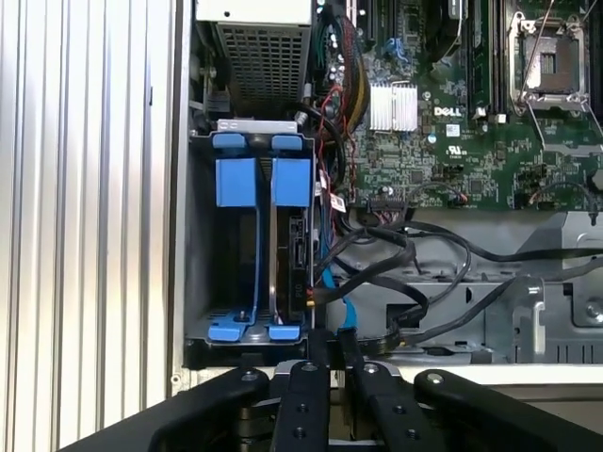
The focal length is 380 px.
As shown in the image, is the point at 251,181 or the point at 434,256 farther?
the point at 434,256

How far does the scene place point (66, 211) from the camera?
341 millimetres

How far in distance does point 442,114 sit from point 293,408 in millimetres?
336

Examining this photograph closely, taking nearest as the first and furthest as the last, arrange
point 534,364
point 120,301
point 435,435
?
point 435,435 < point 534,364 < point 120,301

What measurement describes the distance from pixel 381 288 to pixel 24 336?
319 mm

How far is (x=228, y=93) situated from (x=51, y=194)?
21.4 centimetres

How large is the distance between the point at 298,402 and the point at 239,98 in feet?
0.846

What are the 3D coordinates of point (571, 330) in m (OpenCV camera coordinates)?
(0.198, 0.073, 0.270)

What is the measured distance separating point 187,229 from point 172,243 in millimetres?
12

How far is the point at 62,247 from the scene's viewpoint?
0.339 meters

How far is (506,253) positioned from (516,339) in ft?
0.527

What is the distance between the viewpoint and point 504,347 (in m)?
0.242

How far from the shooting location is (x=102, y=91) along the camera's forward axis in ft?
1.149

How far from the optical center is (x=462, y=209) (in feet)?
1.194

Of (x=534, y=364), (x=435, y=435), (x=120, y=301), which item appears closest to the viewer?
(x=435, y=435)

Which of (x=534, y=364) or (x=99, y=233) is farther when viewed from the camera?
(x=99, y=233)

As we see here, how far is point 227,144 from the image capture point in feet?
0.659

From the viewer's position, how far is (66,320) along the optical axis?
13.26 inches

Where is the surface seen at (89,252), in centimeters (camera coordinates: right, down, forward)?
(-19.5, 2.0, 34.1)

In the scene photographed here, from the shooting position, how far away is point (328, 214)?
281 millimetres

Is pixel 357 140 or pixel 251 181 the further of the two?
pixel 357 140

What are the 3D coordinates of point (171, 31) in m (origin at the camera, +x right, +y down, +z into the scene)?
(-0.126, -0.195, 0.360)

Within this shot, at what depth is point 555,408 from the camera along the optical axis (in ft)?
0.640
